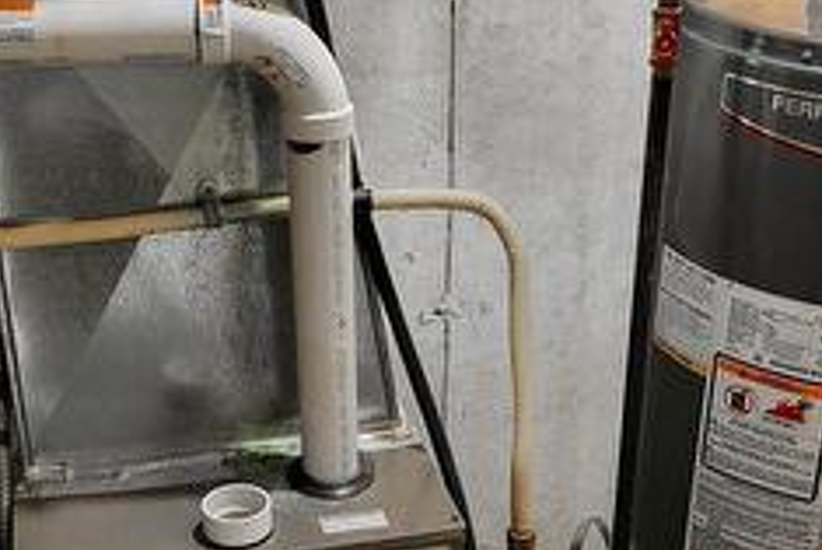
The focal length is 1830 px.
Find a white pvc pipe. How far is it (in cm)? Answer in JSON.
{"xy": [323, 310], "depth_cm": 187.5}
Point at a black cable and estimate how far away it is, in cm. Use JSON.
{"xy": [414, 373], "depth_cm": 208.4}
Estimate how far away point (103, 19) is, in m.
1.735
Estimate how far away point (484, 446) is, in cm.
296.3
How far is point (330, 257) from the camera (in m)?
1.852
